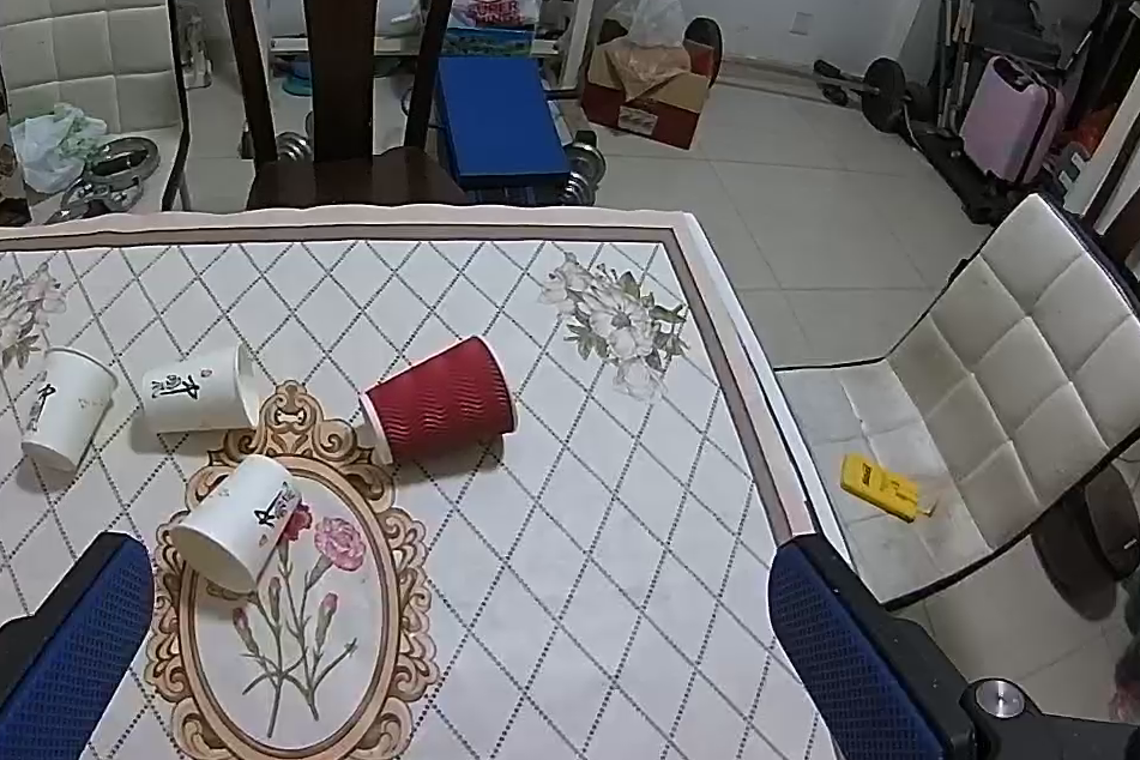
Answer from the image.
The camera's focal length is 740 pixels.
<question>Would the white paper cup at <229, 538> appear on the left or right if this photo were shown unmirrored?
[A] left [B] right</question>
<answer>A</answer>
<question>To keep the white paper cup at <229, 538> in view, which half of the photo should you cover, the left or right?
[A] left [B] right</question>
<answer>B</answer>
